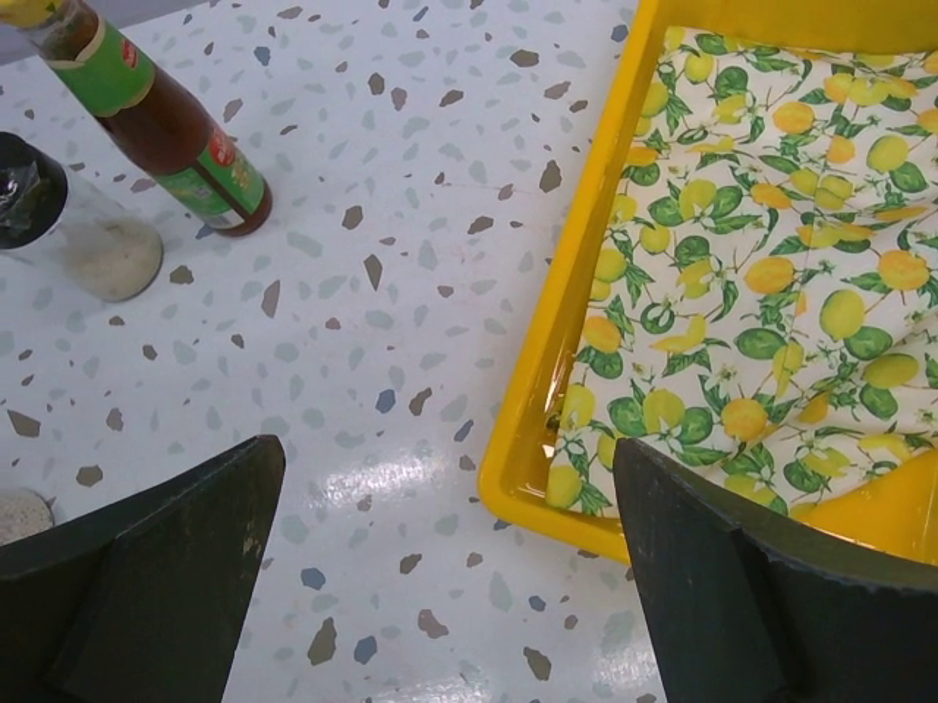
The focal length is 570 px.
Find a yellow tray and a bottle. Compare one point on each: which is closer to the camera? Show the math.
Yellow tray: pixel (836, 25), depth ≈ 36.3 cm
Bottle: pixel (164, 131), depth ≈ 30.9 cm
Comparison: 30.9 < 36.3
Closer: bottle
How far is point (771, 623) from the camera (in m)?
0.072
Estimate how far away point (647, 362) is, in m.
0.313
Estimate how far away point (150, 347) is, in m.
0.395
